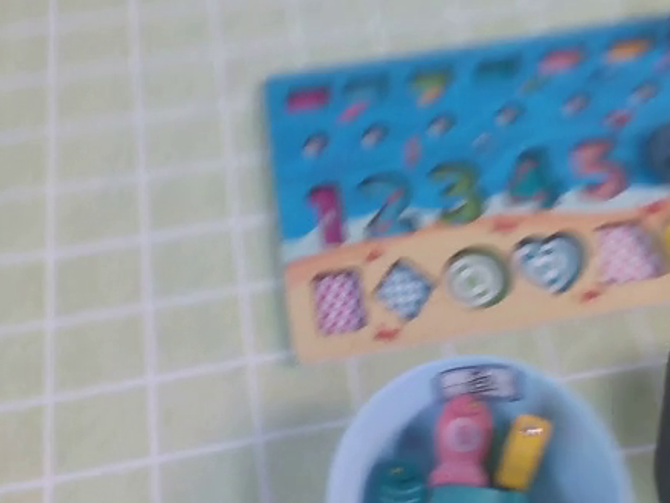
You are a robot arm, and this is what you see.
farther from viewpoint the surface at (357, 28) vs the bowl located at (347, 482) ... the surface at (357, 28)
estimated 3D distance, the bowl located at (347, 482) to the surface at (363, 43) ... 272 millimeters
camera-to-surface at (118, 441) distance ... 442 millimeters
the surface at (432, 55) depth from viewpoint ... 534 millimeters
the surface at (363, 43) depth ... 550 millimeters
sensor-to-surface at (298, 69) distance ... 544 millimeters
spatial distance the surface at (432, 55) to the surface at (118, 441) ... 271 millimeters
